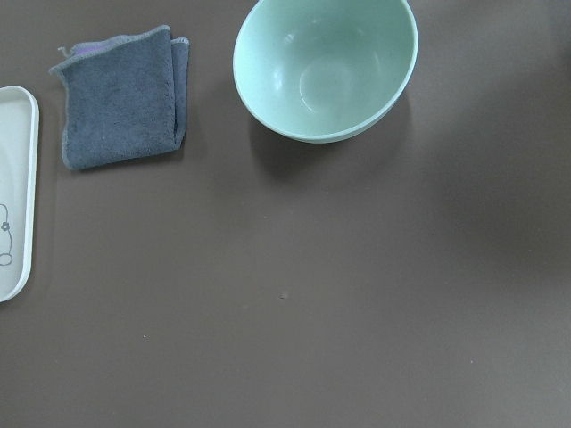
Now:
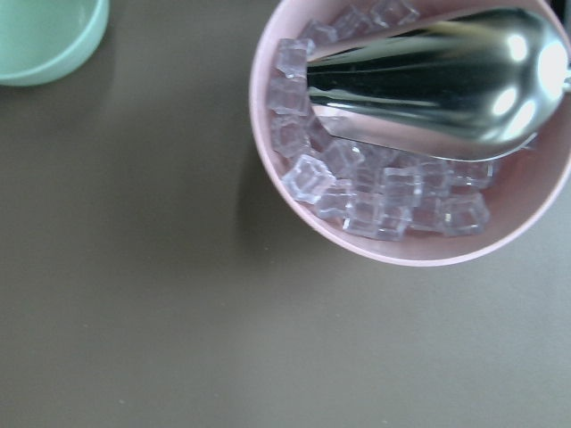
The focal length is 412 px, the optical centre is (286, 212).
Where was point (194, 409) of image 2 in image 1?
out of view
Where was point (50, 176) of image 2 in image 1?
[381, 216]
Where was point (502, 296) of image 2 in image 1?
out of view
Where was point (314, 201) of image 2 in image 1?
out of view
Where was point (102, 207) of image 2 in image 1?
[443, 234]
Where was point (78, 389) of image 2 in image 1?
out of view
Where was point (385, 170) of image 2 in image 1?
out of view
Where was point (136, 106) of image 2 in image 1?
[444, 126]
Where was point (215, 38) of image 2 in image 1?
[504, 35]
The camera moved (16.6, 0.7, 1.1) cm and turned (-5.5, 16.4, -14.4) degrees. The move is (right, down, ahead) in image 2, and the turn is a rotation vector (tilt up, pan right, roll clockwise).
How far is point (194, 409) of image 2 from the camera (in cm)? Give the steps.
Match in image 1: out of view, so can't triangulate
Depth by eye ≈ 31.3 cm
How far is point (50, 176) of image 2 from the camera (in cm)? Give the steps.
Match in image 1: (381, 216)
Lens distortion: small
Corrected for the turn = (381, 216) rotated by (5.5, -16.4, 14.4) degrees = (264, 185)
Disparity in x = 264 - 50 = 214 px
Pixels from centre = 264 - 286 = -22 px
Depth = (focal length × move right - pixels from centre × move ahead) / disparity = (412 × 16.6 - (-22) × 1.1) / 214 = (6839.2 - (-24.2)) / 214 = 6863.4 / 214 = 32.1 cm
